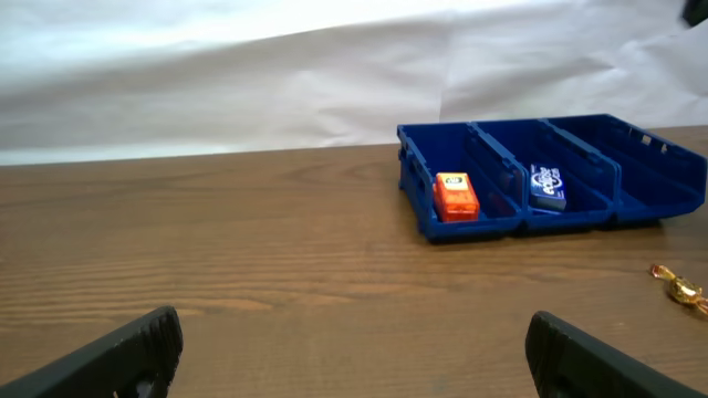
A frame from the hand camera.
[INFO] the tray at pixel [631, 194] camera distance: 0.447 meters
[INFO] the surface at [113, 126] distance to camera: 0.584 meters
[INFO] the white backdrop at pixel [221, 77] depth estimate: 0.551 meters
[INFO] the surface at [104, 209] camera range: 0.475 meters
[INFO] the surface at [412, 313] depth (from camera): 0.313 meters
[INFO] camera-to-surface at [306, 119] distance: 0.592 meters
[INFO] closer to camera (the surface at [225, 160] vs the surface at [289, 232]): the surface at [289, 232]
